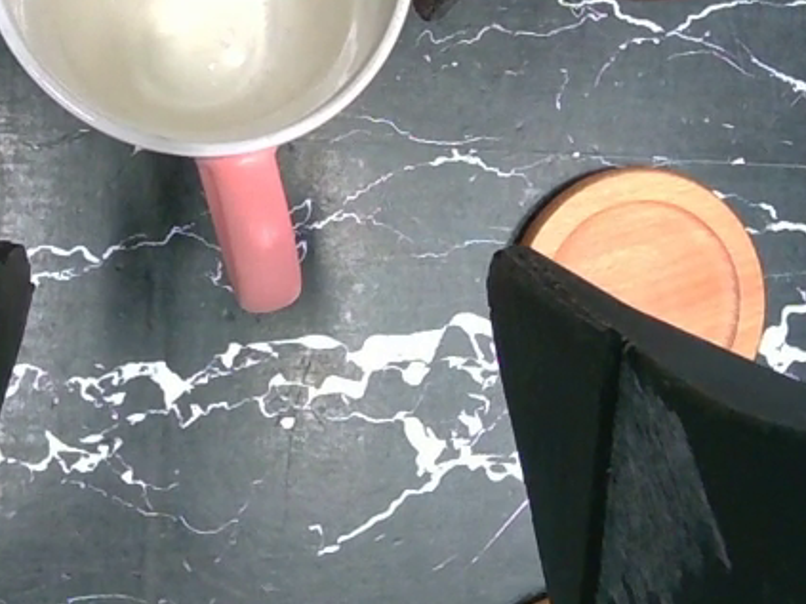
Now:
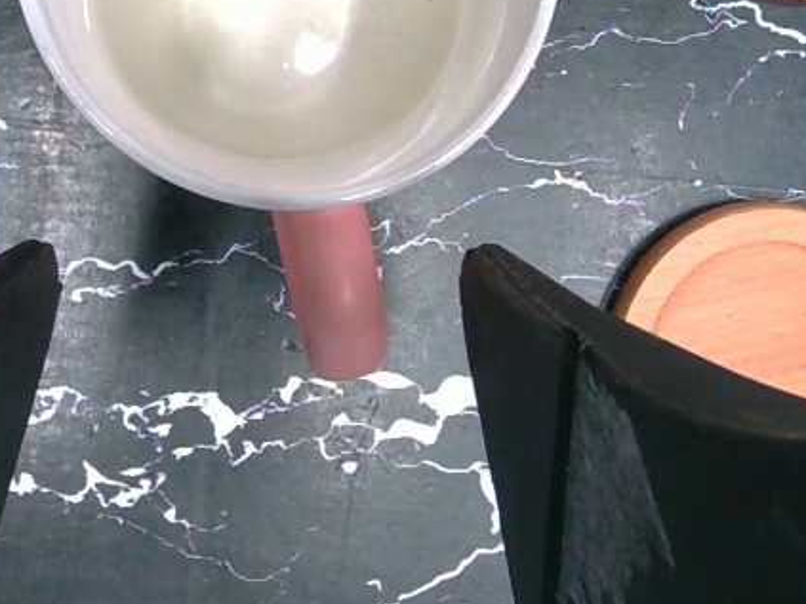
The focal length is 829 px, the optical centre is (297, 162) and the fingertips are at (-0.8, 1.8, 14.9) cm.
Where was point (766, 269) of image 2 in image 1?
[638, 225]
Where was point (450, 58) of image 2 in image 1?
[339, 37]
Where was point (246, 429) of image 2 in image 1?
[193, 394]
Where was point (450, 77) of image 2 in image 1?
[340, 52]
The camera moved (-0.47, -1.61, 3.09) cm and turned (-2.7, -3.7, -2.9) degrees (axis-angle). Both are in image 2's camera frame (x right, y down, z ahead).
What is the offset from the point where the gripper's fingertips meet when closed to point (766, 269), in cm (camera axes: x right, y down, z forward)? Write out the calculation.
In image 1: (638, 225)
Lens distortion: small
With the camera's turn undone = (638, 225) rotated by (2.7, 3.7, 2.9) degrees = (698, 206)
Shift in x = 698 - 766 = -68 px
Pixels from centre = 698 - 297 = 401 px
Depth = (focal length · move right - pixels from centre · move ahead) / shift = (829 · (-0.47) - 401 · 3.09) / (-68) = (-389.63 - 1239.09) / (-68) = -1628.72 / (-68) = 24.0 cm
Right of the camera = (x - centre x) · depth / focal length = (766 - 297) · 24.0 / 829 = 13.6 cm
Down from the camera = (y - centre y) · depth / focal length = (269 - 162) · 24.0 / 829 = 3.1 cm
From the fingertips = (right, down, depth) - fingertips = (13.6, 3.1, 24.0) - (-0.8, 1.8, 14.9) = (14.4, 1.3, 9.1) cm
Would closing now pinch that exact spot? no
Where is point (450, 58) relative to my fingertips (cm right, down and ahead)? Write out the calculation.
In image 1: (339, 37)
Lens distortion: small
With the camera's turn undone = (339, 37) rotated by (2.7, 3.7, 2.9) degrees = (401, 0)
Shift in y = 0 - 58 = -58 px
Pixels from centre = 0 - 162 = -162 px
Depth = (focal length · move down - pixels from centre · move ahead) / shift = (829 · (-1.61) - (-162) · 3.09) / (-58) = (-1334.69 - (-500.58)) / (-58) = -834.11 / (-58) = 14.4 cm
Right of the camera = (x - centre x) · depth / focal length = (450 - 297) · 14.4 / 829 = 2.7 cm
Down from the camera = (y - centre y) · depth / focal length = (58 - 162) · 14.4 / 829 = -1.8 cm
From the fingertips = (right, down, depth) - fingertips = (2.7, -1.8, 14.4) - (-0.8, 1.8, 14.9) = (3.5, -3.6, -0.5) cm
Would closing now pinch that exact spot? no
